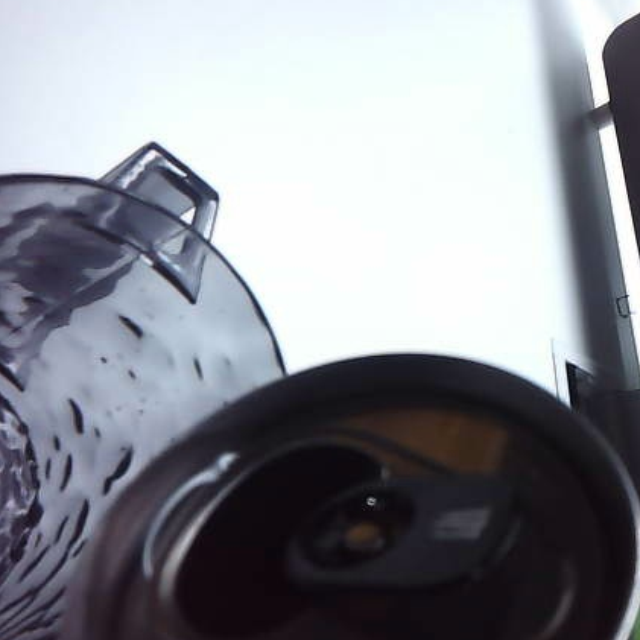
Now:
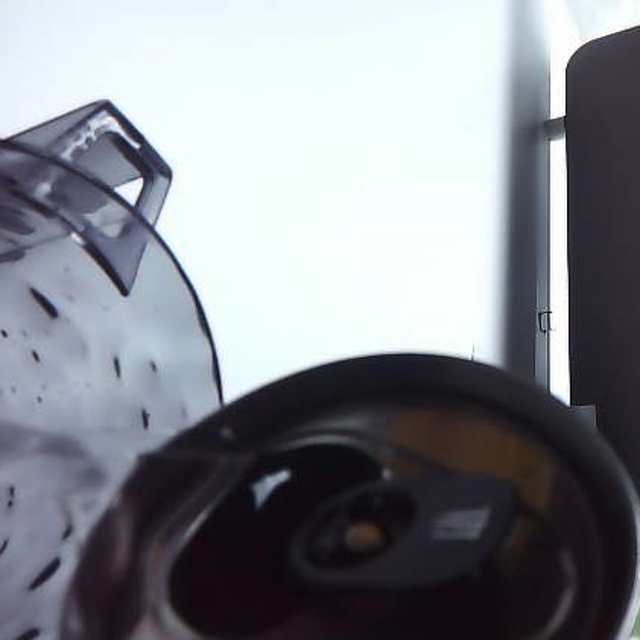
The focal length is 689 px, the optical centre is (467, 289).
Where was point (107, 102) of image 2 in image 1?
[153, 143]
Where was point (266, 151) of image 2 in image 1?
[318, 182]
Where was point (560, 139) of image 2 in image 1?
[608, 125]
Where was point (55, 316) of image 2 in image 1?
[141, 335]
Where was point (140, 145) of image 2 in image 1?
[186, 174]
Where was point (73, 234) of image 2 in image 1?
[142, 257]
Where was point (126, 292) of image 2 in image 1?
[194, 300]
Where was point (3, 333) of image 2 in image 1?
[103, 360]
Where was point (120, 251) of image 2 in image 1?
[184, 265]
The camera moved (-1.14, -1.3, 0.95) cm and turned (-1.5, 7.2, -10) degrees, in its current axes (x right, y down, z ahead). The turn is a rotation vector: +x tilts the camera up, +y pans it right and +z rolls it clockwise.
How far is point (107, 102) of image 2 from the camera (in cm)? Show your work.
Match in image 1: (153, 143)
Lens distortion: small
With the camera's turn undone = (153, 143) rotated by (1.5, -7.2, 10) degrees = (74, 49)
Disparity in y = 49 - 102 = -53 px
Pixels from centre = 49 - 289 = -240 px
Depth = (focal length * move down - pixels from centre * move ahead) / disparity = (689 * (-1.3) - (-240) * 0.95) / (-53) = (-895.7 - (-228)) / (-53) = -667.7 / (-53) = 12.6 cm
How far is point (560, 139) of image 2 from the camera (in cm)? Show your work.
Match in image 1: (608, 125)
Lens distortion: small
With the camera's turn undone = (608, 125) rotated by (1.5, -7.2, 10) degrees = (548, 129)
Disparity in x = 548 - 560 = -12 px
Pixels from centre = 548 - 467 = 81 px
Depth = (focal length * move right - pixels from centre * move ahead) / disparity = (689 * (-1.14) - 81 * 0.95) / (-12) = (-785.46 - 76.95) / (-12) = -862.41 / (-12) = 71.9 cm
